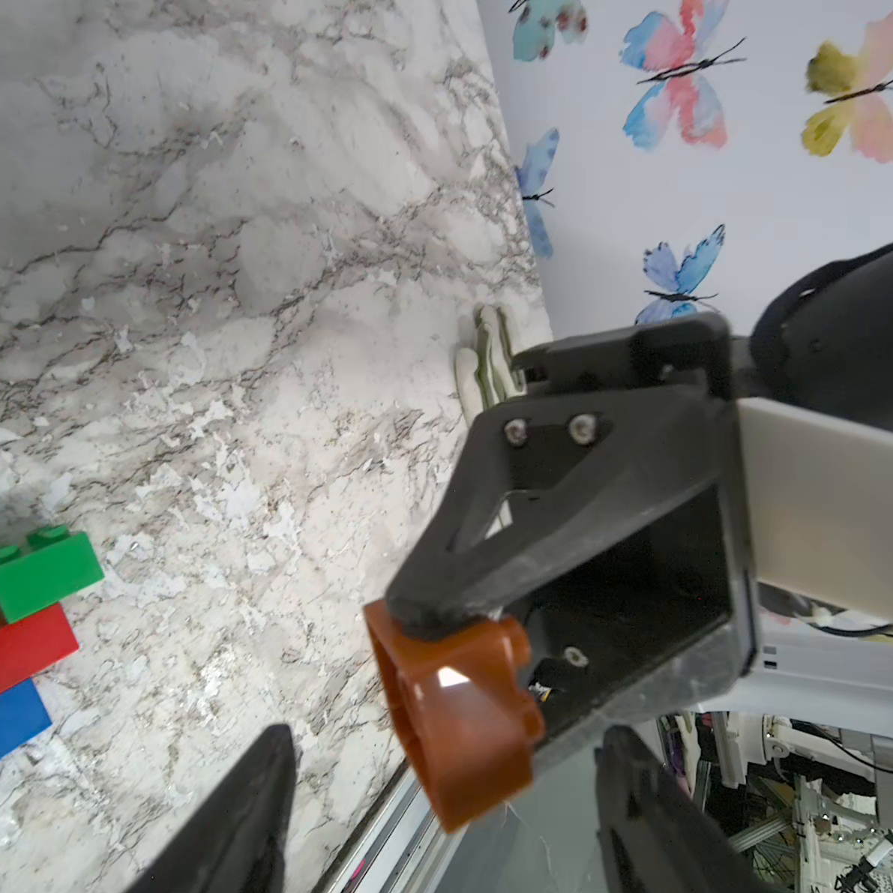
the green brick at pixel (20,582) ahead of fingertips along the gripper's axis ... 8.0 cm.
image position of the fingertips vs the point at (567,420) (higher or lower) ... Lower.
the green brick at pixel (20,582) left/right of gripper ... Left.
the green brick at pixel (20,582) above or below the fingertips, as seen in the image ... Above.
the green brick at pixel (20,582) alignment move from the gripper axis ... Left 15.1 cm; down 3.0 cm.
